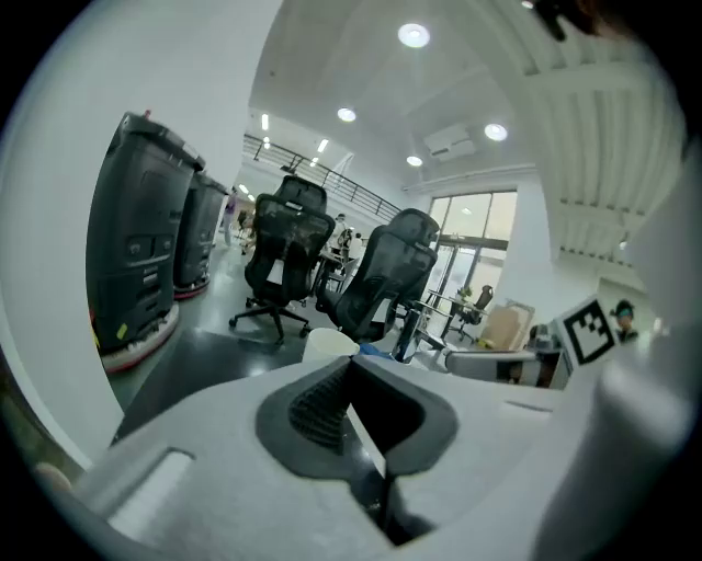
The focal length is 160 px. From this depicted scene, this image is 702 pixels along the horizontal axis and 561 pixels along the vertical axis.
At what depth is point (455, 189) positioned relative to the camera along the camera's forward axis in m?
4.999

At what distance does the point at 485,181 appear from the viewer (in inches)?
154.88

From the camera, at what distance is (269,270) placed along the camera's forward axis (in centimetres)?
100.2

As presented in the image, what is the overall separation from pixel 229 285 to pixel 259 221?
120.5 centimetres

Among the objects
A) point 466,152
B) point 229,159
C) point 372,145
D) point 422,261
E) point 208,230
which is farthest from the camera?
point 372,145

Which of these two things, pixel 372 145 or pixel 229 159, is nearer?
pixel 229 159

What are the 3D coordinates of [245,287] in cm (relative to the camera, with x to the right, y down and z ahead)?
(-126.7, 12.0, 179.4)

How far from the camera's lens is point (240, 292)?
164.1 cm

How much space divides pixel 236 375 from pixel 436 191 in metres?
7.367

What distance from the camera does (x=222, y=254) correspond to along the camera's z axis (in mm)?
2658

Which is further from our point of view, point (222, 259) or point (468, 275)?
point (468, 275)

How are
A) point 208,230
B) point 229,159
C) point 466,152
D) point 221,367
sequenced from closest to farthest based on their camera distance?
point 221,367 < point 208,230 < point 229,159 < point 466,152

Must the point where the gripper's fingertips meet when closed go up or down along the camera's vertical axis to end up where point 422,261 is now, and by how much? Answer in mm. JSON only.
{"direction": "up", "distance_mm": 147}

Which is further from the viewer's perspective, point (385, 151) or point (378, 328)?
point (385, 151)

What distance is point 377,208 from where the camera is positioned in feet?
19.285

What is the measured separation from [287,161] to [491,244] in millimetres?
6861

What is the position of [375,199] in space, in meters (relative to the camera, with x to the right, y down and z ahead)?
(0.947, -2.965, 5.922)

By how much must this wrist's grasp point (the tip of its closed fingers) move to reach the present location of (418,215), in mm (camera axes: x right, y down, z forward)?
(342, -377, 683)

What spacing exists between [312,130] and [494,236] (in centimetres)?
673.3

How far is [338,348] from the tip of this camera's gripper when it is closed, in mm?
172

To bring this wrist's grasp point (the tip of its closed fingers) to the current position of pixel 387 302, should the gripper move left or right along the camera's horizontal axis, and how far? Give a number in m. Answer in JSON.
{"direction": "right", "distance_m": 0.210}

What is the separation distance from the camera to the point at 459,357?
0.619 feet

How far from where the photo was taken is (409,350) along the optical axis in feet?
1.268

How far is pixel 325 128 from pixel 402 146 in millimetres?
2703

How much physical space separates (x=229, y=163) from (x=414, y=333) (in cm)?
350.3

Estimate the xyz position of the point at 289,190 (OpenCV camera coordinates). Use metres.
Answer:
(-0.357, -0.509, 0.862)

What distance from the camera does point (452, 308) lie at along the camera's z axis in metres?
1.817
